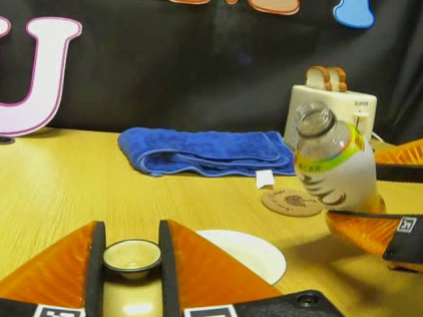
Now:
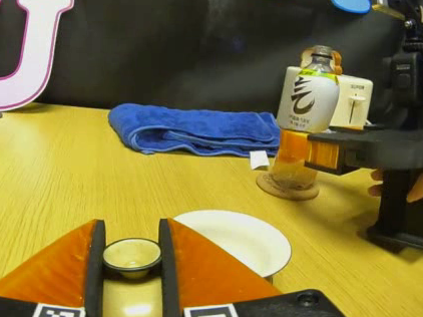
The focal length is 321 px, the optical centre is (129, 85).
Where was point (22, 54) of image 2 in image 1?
[33, 81]
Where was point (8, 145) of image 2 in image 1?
[22, 170]
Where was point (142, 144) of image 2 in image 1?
[151, 167]
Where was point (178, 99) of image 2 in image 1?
[186, 122]
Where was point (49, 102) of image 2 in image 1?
[60, 127]
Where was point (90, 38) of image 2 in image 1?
[99, 64]
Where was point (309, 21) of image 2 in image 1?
[312, 39]
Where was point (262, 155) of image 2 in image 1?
[267, 175]
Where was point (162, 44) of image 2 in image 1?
[169, 67]
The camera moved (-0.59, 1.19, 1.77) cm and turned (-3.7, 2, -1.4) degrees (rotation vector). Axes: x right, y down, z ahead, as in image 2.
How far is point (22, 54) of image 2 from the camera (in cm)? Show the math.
Same point in image 1: (33, 81)
Lens distortion: too large to triangulate
Depth by eye ≈ 63.7 cm
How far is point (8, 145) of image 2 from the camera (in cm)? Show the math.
Same point in image 1: (22, 170)
Lens distortion: too large to triangulate
Depth by eye ≈ 43.6 cm
